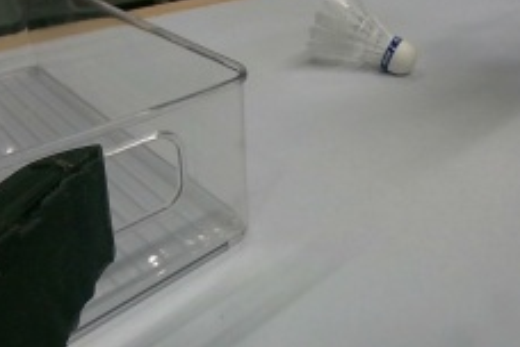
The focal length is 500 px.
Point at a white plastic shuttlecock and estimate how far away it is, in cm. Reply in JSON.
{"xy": [350, 39], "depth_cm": 37.5}
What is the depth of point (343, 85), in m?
0.364
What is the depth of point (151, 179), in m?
0.205
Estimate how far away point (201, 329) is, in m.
0.179
